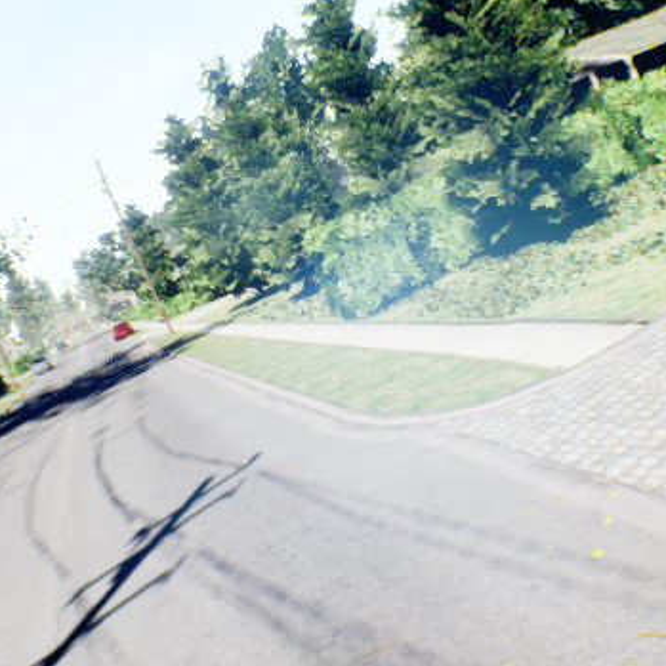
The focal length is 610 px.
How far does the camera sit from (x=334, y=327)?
17.1 m

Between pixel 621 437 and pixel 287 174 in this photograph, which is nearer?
pixel 621 437

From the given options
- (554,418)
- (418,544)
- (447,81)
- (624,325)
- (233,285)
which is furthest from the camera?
(233,285)

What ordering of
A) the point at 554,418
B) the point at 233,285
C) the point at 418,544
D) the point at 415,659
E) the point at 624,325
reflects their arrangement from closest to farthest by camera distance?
1. the point at 415,659
2. the point at 418,544
3. the point at 554,418
4. the point at 624,325
5. the point at 233,285

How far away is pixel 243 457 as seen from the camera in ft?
33.3

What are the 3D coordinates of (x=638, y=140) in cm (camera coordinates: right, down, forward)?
(1042, -671, 2071)

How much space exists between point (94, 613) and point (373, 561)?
135 inches

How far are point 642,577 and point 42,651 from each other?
5.87 m

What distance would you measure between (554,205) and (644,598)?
1266cm

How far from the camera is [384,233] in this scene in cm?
1801

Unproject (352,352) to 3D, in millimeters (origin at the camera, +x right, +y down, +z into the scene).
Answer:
(375, 311, 13362)

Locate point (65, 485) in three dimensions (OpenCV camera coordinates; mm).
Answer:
(-5664, 3108, 13226)

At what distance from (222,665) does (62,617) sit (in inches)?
121

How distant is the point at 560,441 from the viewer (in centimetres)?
637

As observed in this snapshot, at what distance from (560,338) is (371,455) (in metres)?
3.19

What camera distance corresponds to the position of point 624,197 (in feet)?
58.4

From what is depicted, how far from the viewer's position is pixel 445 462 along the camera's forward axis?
6.99 meters

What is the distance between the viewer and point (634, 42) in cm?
3419

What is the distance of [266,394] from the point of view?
1356cm

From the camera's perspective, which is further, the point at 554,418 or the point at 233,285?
the point at 233,285

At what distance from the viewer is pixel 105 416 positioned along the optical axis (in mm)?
19511

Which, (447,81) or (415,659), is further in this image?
(447,81)

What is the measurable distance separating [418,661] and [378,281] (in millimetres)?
14057
